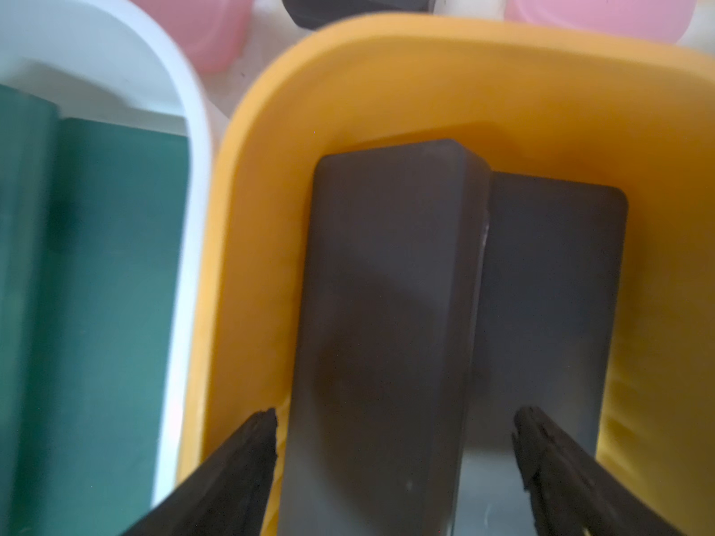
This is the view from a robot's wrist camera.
Quick one: gripper-relative move to the pink case at (647, 19), all three components? right by 10.5 cm, up by 11.9 cm and forward by 10.0 cm
